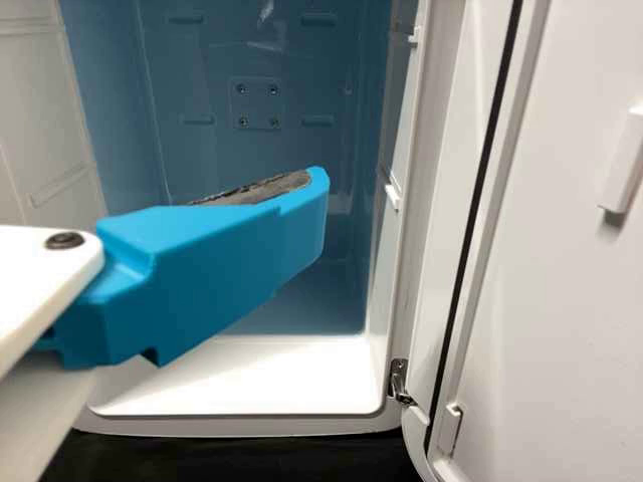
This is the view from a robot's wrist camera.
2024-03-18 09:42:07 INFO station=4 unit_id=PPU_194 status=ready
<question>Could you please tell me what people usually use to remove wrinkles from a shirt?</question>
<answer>A clothes iron</answer>
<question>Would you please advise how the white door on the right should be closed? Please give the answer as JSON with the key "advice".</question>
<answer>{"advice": "Move the gripper clear of the opening first, then swing the door shut slowly and gently."}</answer>
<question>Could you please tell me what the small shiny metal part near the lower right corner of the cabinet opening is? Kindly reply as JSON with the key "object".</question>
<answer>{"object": "metal hinge"}</answer>
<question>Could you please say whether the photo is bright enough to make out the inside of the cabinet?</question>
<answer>Yes, bright enough</answer>
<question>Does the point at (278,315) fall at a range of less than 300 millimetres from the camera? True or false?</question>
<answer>false</answer>
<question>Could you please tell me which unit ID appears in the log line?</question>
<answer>The unit ID in the log line is PPU_194.</answer>
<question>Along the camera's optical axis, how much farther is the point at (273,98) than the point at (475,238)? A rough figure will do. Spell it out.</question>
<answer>two hundred three millimetres</answer>
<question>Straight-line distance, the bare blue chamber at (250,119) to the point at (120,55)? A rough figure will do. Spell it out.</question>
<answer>one hundred eighteen millimetres</answer>
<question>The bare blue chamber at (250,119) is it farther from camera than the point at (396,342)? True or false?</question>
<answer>true</answer>
